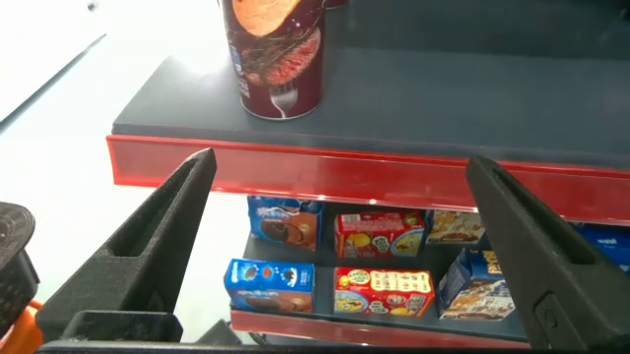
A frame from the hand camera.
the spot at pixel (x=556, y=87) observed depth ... 11.2 in
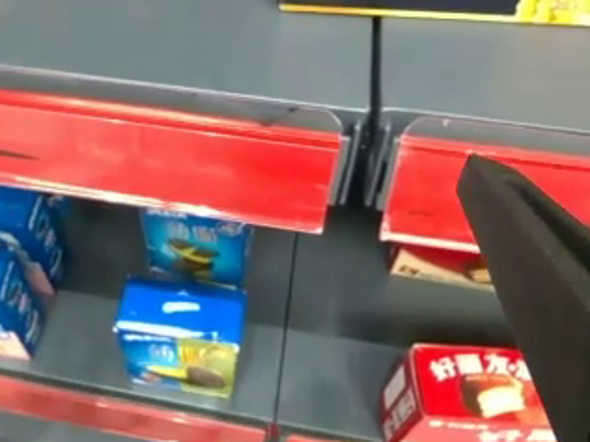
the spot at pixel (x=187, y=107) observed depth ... 8.6 in
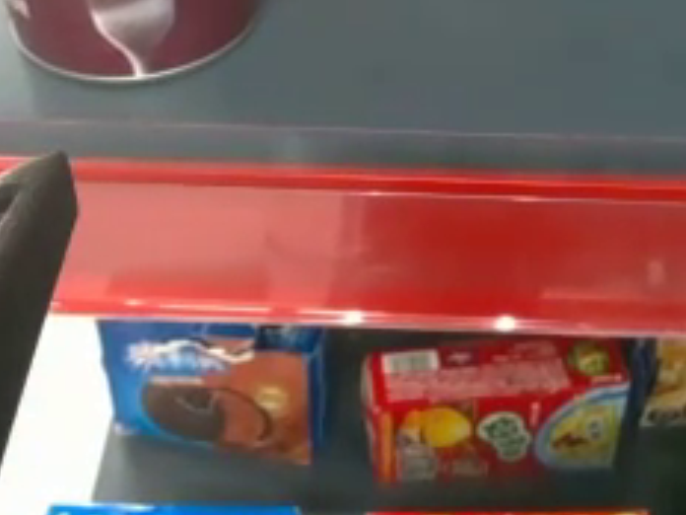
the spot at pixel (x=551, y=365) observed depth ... 23.2 in
